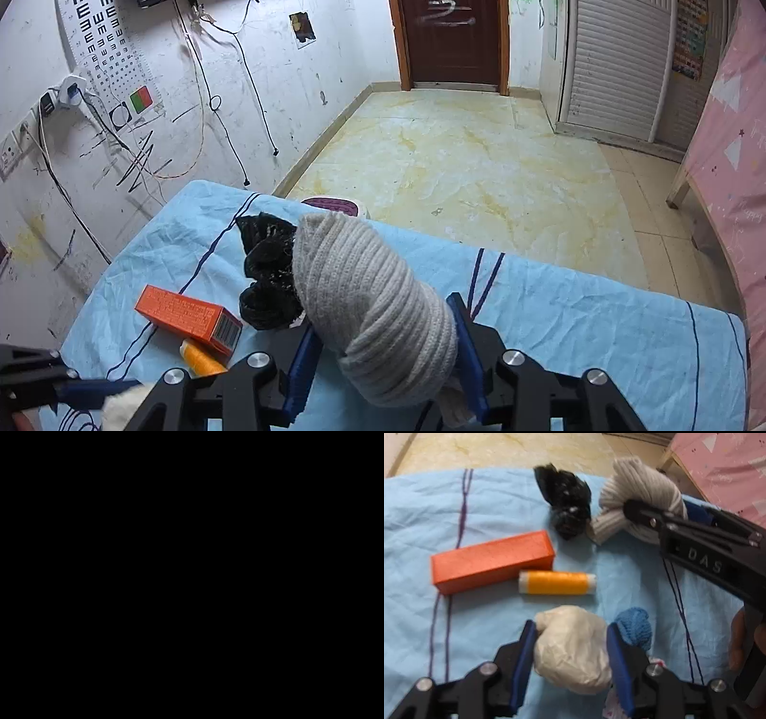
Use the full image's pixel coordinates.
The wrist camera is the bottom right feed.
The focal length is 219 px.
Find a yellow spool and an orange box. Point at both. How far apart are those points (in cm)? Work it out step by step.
Yellow spool: pixel (557, 584), depth ≈ 15.7 cm
Orange box: pixel (493, 561), depth ≈ 14.3 cm
Difference in the image plane ≈ 4.6 cm
Depth difference = 15.7 − 14.3 = 1.4 cm
Straight-line distance = √(difference in the image plane² + depth difference²) = √(4.6² + 1.4²) = 4.8 cm
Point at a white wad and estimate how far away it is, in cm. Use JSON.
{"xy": [571, 655], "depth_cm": 9.8}
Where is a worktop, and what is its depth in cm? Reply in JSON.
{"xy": [390, 552], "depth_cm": 14.6}
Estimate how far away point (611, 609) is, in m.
0.173
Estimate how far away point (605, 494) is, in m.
0.175
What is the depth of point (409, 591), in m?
0.139
